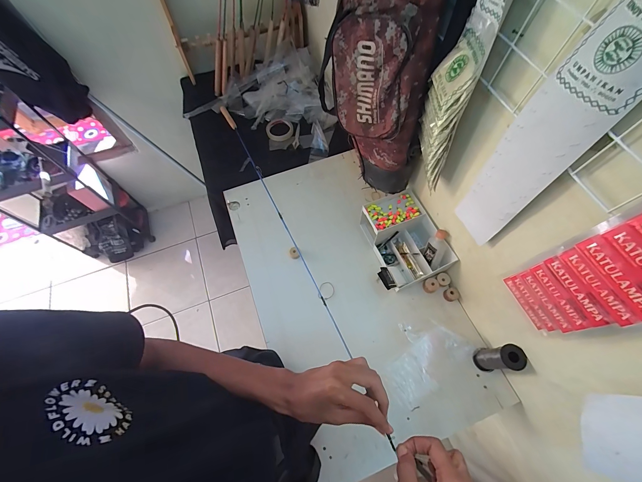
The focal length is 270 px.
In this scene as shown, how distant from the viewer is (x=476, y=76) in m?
0.38

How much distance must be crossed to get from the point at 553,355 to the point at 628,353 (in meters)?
0.12

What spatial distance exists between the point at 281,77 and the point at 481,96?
0.79 meters

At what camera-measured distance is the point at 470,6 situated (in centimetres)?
38.6

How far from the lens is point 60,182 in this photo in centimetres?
105.4

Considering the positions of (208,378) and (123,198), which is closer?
(208,378)

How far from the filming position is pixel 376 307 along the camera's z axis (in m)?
0.70

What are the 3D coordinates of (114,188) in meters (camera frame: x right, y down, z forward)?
(-1.008, -0.256, 1.324)

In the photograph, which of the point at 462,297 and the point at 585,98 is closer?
the point at 585,98

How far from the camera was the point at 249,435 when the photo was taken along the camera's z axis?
0.33m

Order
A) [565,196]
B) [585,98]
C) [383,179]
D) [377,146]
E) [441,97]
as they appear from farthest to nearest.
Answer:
[383,179], [377,146], [441,97], [565,196], [585,98]

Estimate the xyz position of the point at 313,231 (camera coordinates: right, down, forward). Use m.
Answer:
(-0.023, -0.029, 0.809)

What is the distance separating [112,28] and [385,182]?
3.051ft

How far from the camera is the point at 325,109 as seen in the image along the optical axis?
63.0 centimetres

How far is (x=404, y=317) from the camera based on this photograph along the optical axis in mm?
687

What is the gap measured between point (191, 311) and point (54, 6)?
3.883 feet

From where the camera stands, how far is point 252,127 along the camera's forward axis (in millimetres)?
940

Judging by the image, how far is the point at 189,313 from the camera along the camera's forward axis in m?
1.36

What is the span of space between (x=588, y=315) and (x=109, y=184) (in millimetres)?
1697

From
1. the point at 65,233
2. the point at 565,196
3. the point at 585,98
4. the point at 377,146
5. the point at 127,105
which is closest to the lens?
the point at 585,98

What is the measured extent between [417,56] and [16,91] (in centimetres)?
116.3

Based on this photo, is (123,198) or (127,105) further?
(123,198)

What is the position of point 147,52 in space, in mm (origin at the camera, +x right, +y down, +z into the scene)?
(-555, -604, 867)
